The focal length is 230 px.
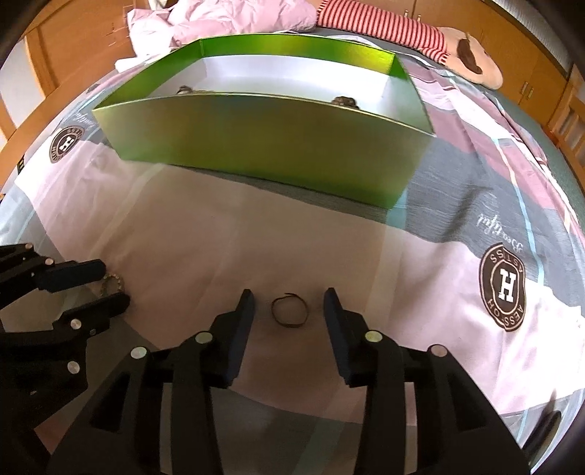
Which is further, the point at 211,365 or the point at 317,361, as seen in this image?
the point at 317,361

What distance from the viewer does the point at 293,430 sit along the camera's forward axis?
88mm

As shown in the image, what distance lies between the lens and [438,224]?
152mm

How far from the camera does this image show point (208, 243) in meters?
0.142

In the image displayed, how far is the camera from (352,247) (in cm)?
14.2

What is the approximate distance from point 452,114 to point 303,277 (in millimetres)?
355

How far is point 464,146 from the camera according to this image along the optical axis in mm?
208

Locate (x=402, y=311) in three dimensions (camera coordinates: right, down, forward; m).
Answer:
(0.070, 0.046, 0.121)

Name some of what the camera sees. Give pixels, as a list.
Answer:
- band [289, 309]

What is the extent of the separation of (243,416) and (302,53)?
0.362 m

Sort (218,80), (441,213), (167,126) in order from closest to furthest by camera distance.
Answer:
(167,126) < (441,213) < (218,80)

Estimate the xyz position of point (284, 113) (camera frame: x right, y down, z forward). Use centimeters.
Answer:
(-0.3, -6.8, 11.0)

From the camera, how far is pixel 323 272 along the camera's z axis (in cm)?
13.4

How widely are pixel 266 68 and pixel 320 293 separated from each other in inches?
11.75

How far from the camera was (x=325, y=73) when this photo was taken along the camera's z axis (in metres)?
0.238

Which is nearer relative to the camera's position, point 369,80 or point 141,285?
point 141,285

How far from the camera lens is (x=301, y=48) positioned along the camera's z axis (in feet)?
0.698

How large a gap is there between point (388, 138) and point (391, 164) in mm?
20
